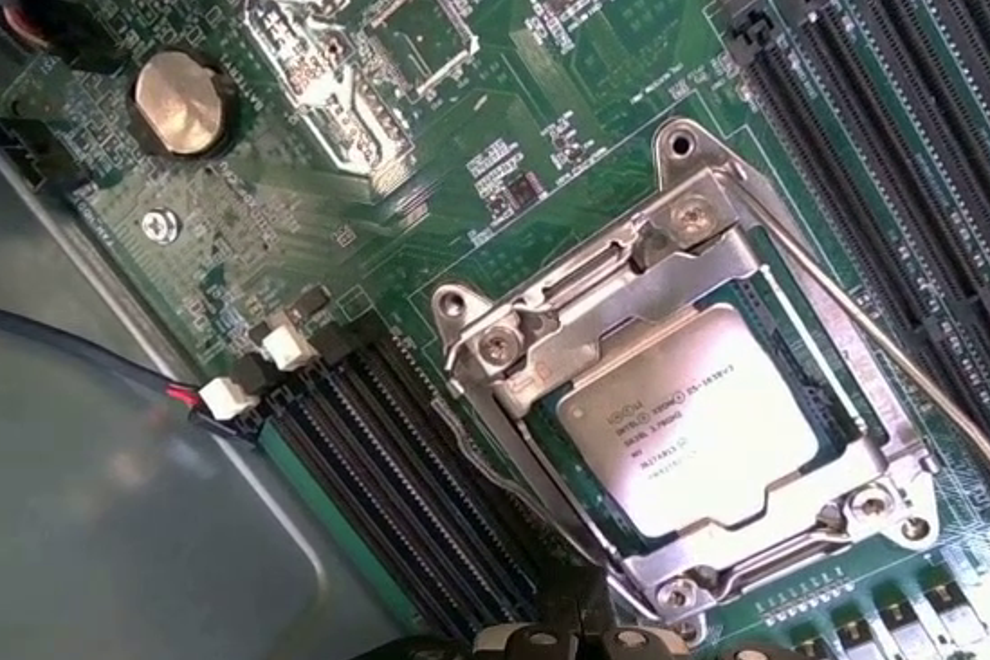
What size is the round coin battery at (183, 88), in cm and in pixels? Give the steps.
Physical span ≈ 2.0 cm
Edges: (183, 51), (183, 155)
Span in the image = 155 - 51 = 104 px
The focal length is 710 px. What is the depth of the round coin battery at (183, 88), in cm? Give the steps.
Depth = focal length * physical span / span in the image = 710 * 2.0 / 104 = 13.7 cm
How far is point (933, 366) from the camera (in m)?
0.137
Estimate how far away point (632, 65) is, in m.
0.133
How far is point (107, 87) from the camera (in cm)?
15.4
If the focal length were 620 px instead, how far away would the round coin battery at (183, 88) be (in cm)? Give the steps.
Depth = focal length * physical span / span in the image = 620 * 2.0 / 104 = 11.9 cm
